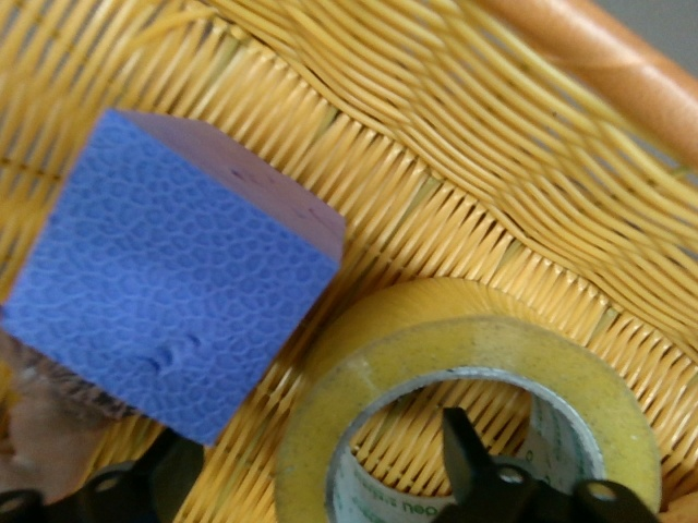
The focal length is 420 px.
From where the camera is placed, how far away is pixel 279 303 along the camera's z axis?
10.2 centimetres

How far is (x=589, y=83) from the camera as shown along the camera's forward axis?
85 millimetres

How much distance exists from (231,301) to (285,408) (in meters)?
0.084

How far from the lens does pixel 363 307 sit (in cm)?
15.0

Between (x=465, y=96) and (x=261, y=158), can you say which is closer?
(x=465, y=96)

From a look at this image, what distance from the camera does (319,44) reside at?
0.391 ft

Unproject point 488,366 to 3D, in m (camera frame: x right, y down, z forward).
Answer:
(0.039, 0.029, 0.119)

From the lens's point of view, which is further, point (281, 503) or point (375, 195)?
point (375, 195)

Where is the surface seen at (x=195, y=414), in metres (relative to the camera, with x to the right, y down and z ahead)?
(-0.039, 0.038, 0.106)

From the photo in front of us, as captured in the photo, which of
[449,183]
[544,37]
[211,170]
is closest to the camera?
[544,37]

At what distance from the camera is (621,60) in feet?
0.259

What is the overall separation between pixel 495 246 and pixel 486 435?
0.257 feet

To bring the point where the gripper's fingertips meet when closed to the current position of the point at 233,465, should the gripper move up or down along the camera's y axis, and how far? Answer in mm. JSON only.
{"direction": "down", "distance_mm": 24}

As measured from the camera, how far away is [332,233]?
122 mm

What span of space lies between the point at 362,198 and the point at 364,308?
4.0 cm

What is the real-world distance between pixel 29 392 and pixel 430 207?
151 millimetres

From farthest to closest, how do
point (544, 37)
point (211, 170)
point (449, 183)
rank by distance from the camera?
point (449, 183)
point (211, 170)
point (544, 37)

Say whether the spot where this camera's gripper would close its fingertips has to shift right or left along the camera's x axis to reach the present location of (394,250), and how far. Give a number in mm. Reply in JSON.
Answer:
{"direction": "right", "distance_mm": 27}

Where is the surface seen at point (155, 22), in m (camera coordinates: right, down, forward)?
(-0.066, -0.081, 0.141)

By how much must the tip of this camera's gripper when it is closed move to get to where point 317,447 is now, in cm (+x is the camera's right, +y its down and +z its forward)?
(0.1, -0.5, -3.8)

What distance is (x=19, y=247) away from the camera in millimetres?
152

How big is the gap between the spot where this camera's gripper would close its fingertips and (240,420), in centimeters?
3.4

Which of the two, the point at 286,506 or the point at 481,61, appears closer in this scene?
the point at 481,61

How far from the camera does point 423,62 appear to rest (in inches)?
4.10

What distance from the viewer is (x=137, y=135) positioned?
0.095 metres

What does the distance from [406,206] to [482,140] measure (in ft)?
0.139

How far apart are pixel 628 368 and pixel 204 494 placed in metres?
0.179
